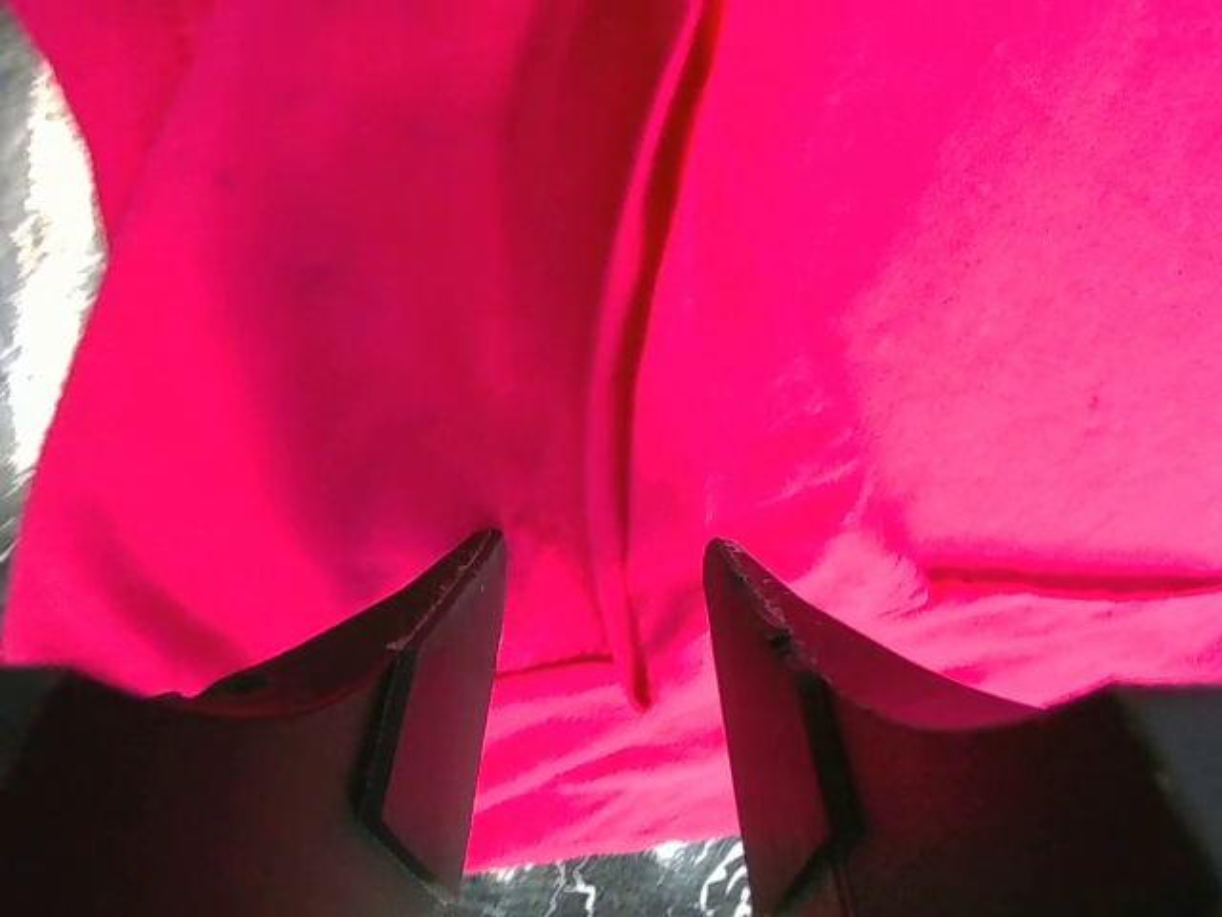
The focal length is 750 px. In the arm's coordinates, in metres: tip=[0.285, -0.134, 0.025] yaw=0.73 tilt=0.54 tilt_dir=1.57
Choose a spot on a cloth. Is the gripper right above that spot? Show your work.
Cloth: at (842, 287)
Going straight down, the gripper lands at: (593, 545)
Error right in the picture ≈ 0.057 m
Error up in the picture ≈ 0.048 m
Picture right, in the arm's axes = (cos(yaw), sin(yaw)) = (cos(0.73), sin(0.73)) = (0.745, 0.667)
Picture up, in the arm's axes = (-sin(yaw), cos(yaw)) = (-0.667, 0.745)
Move = error right × picture right + error up × picture up = 0.057 × (0.745, 0.667) + 0.048 × (-0.667, 0.745) = (0.010, 0.074) m
Target = tip + move = (0.285, -0.134) + (0.010, 0.074) = (0.295, -0.060) m
Length of the move = √(0.010² + 0.074²) = 0.075 m
Lined up (within 0.02 m)? 0.075 ≥ 0.02, so no
